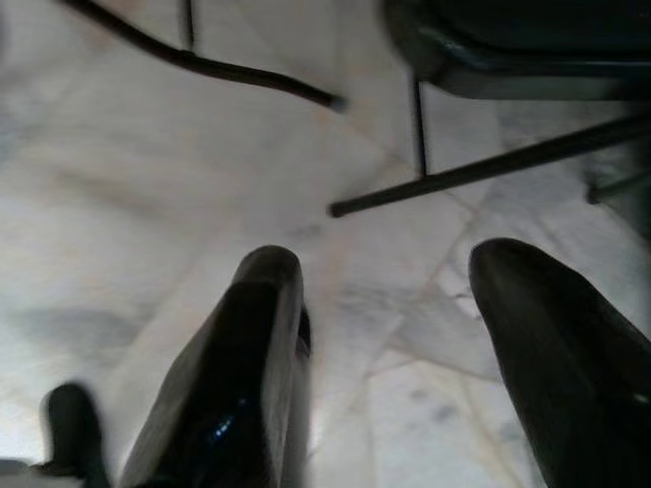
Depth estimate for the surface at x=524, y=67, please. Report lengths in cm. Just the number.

25.9

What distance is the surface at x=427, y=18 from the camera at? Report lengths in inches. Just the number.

10.3

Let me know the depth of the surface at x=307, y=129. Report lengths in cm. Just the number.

64.7

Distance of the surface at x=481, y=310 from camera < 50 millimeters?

no

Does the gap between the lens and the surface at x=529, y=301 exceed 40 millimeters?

yes

